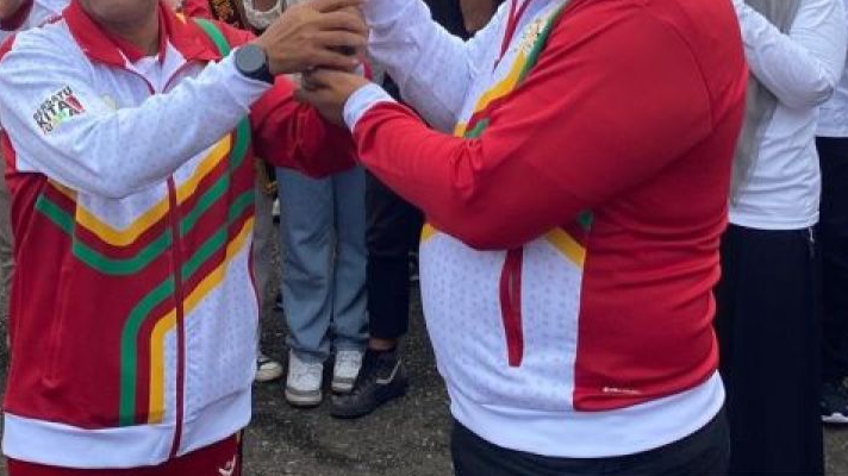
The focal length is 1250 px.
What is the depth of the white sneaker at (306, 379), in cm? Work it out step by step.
Opposite edges: (304, 353), (304, 408)
Real size parallel to the image plane ≈ 21.0 cm
Apparent size = 408 − 353 = 55 px
Depth = focal length × real size / apparent size = 1250 × 21.0 / 55 = 477.3 cm
